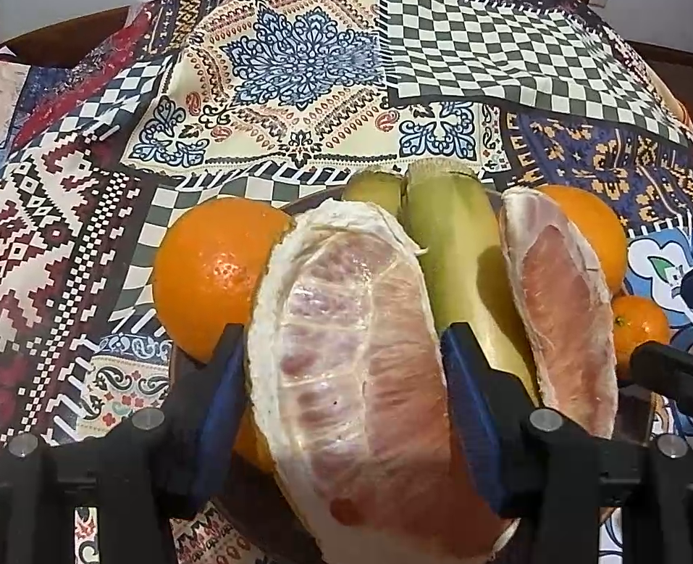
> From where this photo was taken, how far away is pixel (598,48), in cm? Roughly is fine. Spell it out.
Thirty-seven centimetres.
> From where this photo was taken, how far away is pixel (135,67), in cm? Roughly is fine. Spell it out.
Thirty-two centimetres.
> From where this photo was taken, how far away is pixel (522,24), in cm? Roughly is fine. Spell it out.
Thirty-five centimetres.
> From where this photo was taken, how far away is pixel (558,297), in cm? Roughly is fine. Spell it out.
Twelve centimetres.
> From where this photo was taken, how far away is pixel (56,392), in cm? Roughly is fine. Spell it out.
Fifteen centimetres.
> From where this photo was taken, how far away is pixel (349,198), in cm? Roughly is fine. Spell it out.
Twenty centimetres.
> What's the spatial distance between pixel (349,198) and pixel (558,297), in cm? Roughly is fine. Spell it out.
Eleven centimetres.
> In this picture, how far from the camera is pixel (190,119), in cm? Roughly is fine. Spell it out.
Twenty-seven centimetres.
